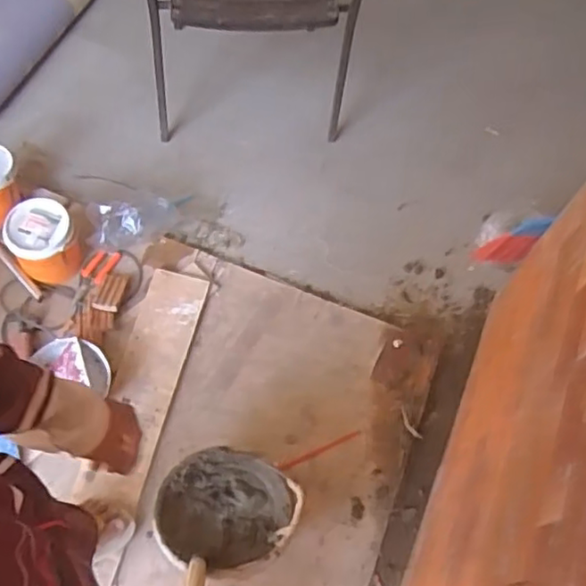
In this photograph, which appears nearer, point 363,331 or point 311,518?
point 311,518

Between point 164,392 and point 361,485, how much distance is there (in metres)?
0.475

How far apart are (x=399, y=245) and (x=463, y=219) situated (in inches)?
9.28

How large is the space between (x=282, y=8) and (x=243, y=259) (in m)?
0.597

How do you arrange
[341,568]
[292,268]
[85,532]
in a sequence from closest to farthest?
1. [85,532]
2. [341,568]
3. [292,268]

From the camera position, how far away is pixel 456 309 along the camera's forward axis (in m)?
1.600

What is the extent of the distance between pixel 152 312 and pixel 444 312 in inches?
28.06

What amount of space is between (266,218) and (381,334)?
0.461 metres

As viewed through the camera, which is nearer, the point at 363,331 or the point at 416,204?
the point at 363,331

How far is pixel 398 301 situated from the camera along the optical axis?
1.628 m

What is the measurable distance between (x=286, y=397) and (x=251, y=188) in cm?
60.4

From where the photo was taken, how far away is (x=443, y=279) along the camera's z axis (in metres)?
1.644

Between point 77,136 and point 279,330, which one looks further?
point 77,136

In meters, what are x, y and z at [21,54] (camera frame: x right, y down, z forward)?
(-0.805, -0.708, 1.849)

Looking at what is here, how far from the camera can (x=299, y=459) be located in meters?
1.435

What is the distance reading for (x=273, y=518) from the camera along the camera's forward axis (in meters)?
1.252

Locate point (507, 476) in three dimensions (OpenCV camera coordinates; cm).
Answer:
(31.5, 27.1, 97.8)

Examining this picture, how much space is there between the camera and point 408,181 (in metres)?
1.883

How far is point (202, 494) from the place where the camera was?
1.257m

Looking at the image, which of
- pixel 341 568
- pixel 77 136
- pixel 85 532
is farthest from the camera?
pixel 77 136

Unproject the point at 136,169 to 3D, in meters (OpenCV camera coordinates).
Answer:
(-0.436, -0.345, 1.757)

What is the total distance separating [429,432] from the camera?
1465 mm

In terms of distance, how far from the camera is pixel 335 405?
1504 millimetres
